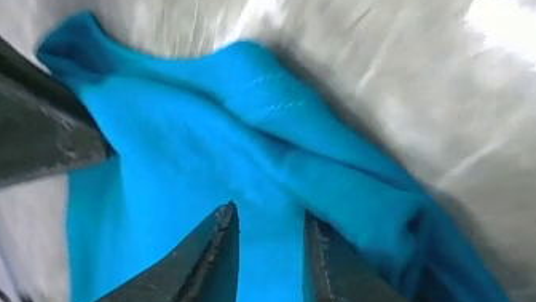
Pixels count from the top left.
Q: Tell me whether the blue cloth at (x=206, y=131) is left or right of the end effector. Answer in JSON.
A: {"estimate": "left"}
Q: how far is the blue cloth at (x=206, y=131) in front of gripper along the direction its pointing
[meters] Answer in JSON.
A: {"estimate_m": 0.034}
